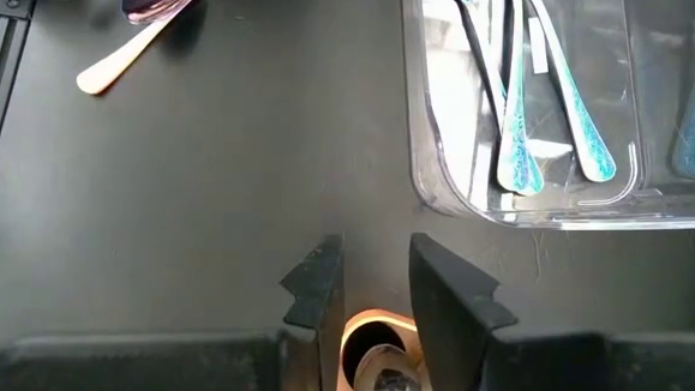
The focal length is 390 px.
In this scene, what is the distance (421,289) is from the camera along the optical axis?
9.2cm

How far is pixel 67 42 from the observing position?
26.3 cm

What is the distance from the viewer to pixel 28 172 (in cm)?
25.4

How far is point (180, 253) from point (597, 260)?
272mm

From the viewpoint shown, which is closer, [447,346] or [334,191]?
[447,346]

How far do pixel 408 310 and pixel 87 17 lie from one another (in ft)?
0.981

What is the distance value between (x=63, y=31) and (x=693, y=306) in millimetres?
460

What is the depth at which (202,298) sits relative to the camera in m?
0.248

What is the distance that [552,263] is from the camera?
253 millimetres

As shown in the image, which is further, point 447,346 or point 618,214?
point 618,214

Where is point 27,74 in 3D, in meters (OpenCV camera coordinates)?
(-0.221, -0.083, 0.259)

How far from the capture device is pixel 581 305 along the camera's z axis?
250 mm

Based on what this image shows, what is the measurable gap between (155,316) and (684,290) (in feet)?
1.124

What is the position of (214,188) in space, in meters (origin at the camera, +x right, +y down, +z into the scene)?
(-0.089, -0.004, 0.255)

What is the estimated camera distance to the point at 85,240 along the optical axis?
25.0cm

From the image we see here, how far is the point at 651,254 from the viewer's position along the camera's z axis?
0.254 metres

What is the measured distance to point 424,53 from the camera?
26.7 cm

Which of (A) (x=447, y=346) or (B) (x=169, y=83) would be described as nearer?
(A) (x=447, y=346)

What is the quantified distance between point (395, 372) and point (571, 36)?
0.250 metres

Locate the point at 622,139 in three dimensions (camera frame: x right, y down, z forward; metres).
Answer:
(0.184, -0.037, 0.261)

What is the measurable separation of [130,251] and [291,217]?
109 millimetres
